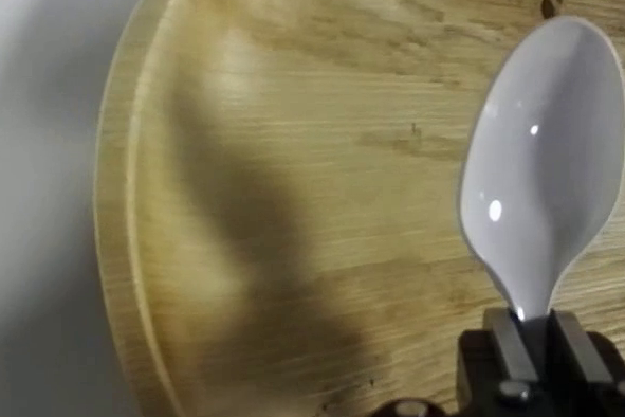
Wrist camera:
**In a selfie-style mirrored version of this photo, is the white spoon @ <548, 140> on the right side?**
no

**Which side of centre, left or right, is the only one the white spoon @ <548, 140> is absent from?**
left

